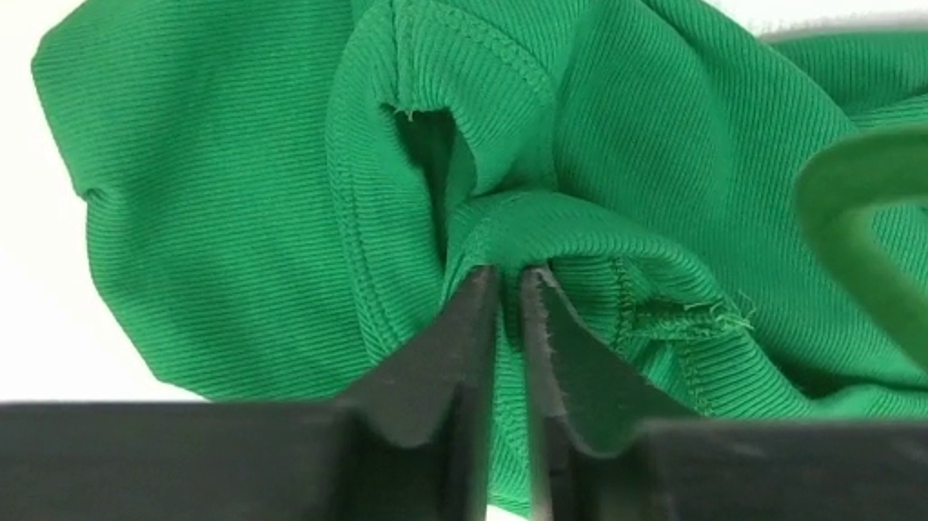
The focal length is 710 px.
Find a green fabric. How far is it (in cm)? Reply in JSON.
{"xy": [387, 84], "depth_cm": 14.7}
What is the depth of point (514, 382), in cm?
15.0
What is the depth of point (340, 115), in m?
0.165
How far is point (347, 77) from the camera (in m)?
0.157
